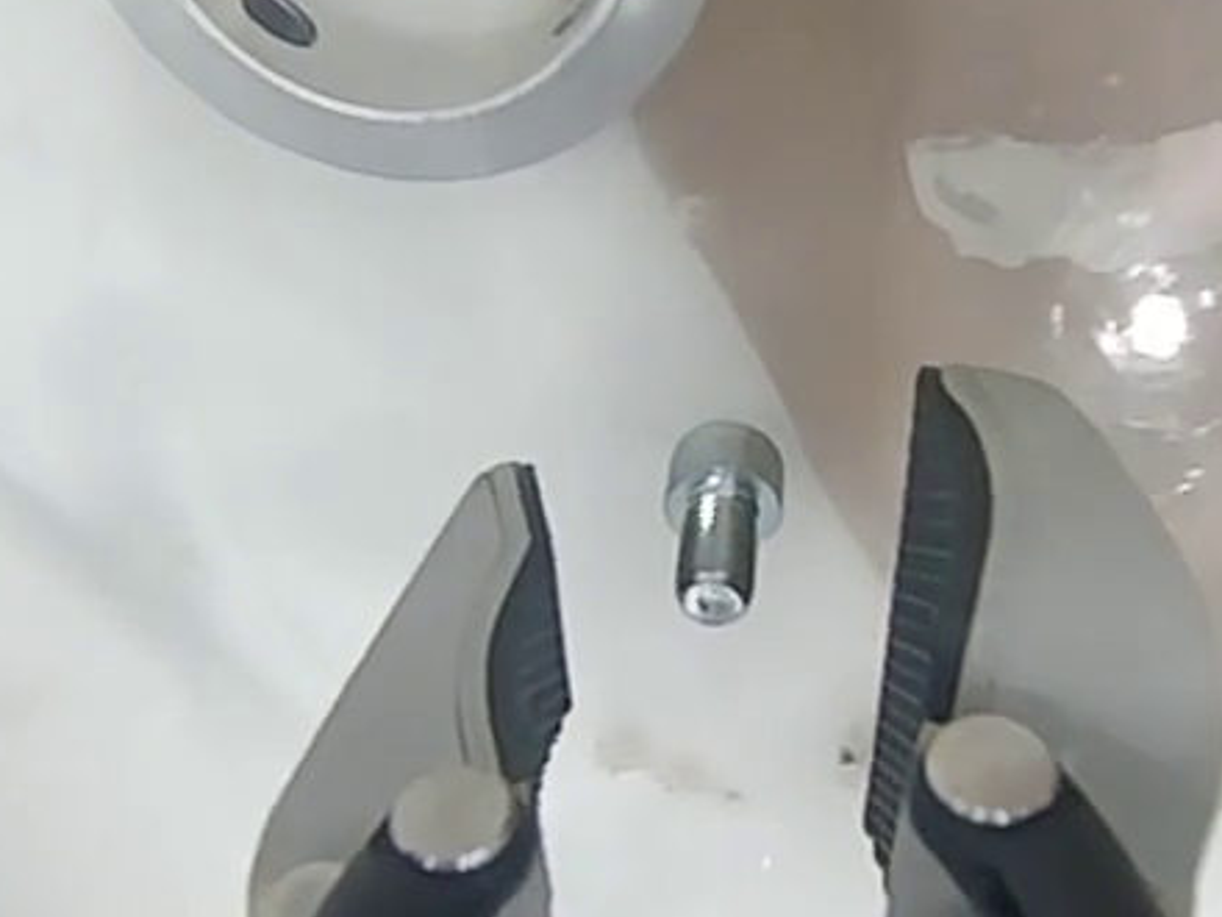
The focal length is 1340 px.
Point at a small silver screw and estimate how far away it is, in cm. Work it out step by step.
Position in the image: (706, 532)
Opposite edges: (724, 420), (724, 626)
Size in the image = 626 - 420 = 206 px
Real size ≈ 2.2 cm
Depth = focal length × real size / size in the image = 1340 × 2.2 / 206 = 14.3 cm
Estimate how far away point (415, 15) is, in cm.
11.7
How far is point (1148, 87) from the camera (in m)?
0.122
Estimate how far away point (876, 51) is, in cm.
12.0
